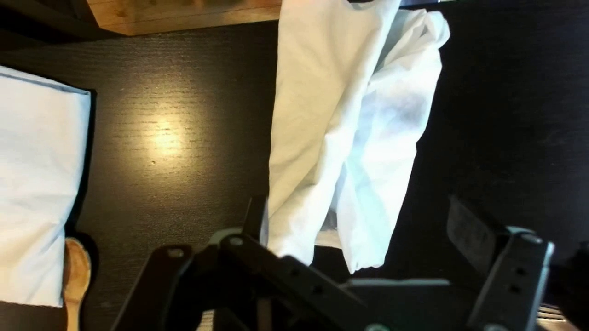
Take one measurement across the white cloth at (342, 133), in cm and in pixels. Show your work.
Actual span ≈ 15.0 cm
Endpoints: (272, 129), (418, 139)
Span in the image = √((418 − 272)² + (139 − 129)²) = 146 px
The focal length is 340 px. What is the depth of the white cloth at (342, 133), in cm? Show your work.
Distance from the camera = focal length × actual span / span in the image = 340 × 15.0 / 146 = 34.9 cm
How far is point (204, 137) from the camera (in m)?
0.371
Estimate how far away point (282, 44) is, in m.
0.338
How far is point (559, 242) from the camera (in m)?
0.388
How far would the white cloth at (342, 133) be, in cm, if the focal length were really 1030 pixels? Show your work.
Distance from the camera = focal length × actual span / span in the image = 1030 × 15.0 / 146 = 105.8 cm
